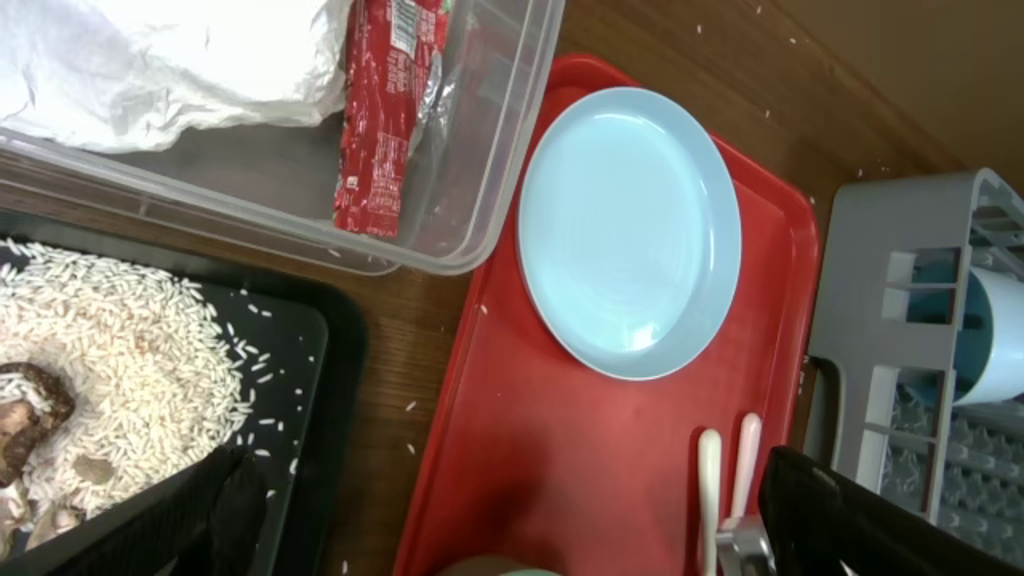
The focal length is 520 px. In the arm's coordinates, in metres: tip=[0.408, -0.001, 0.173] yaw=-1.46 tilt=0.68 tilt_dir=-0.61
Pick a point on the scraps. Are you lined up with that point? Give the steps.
Scraps: pixel (114, 384)
Spot straight below the gripper: (336, 368)
Gap right in the image ≈ -0.089 m
Gap up in the image ≈ -0.002 m
Image right, in the arm's axes = (cos(yaw), sin(yaw)) = (cos(-1.46), sin(-1.46)) = (0.111, -0.994)
Image up, in the arm's axes = (-sin(yaw), cos(yaw)) = (0.994, 0.111)
Move = gap right × image right + gap up × image up = -0.089 × (0.111, -0.994) + (-0.002) × (0.994, 0.111) = (-0.012, 0.088) m
New position = tip + move = (0.408, -0.001) + (-0.012, 0.088) = (0.396, 0.087) m
Length of the move = √((-0.012)² + 0.088²) = 0.089 m
Lined up (within 0.02 m)? 0.089 ≥ 0.02, so no
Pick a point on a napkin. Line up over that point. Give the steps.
Napkin: pixel (144, 64)
Spot straight below the gripper: (336, 368)
Gap right in the image ≈ -0.078 m
Gap up in the image ≈ 0.122 m
Image right, in the arm's axes = (cos(yaw), sin(yaw)) = (cos(-1.46), sin(-1.46)) = (0.111, -0.994)
Image up, in the arm's axes = (-sin(yaw), cos(yaw)) = (0.994, 0.111)
Move = gap right × image right + gap up × image up = -0.078 × (0.111, -0.994) + 0.122 × (0.994, 0.111) = (0.113, 0.091) m
New position = tip + move = (0.408, -0.001) + (0.113, 0.091) = (0.521, 0.090) m
Length of the move = √(0.113² + 0.091²) = 0.145 m
Lined up before the move (within 0.02 m)? 0.145 ≥ 0.02, so no
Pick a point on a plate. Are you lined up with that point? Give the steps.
Plate: pixel (634, 232)
Spot straight below the gripper: (336, 368)
Gap right in the image ≈ 0.191 m
Gap up in the image ≈ 0.082 m
Image right, in the arm's axes = (cos(yaw), sin(yaw)) = (cos(-1.46), sin(-1.46)) = (0.111, -0.994)
Image up, in the arm's axes = (-sin(yaw), cos(yaw)) = (0.994, 0.111)
Move = gap right × image right + gap up × image up = 0.191 × (0.111, -0.994) + 0.082 × (0.994, 0.111) = (0.103, -0.181) m
New position = tip + move = (0.408, -0.001) + (0.103, -0.181) = (0.511, -0.182) m
Length of the move = √(0.103² + (-0.181)²) = 0.208 m
Lined up (within 0.02 m)? 0.208 ≥ 0.02, so no
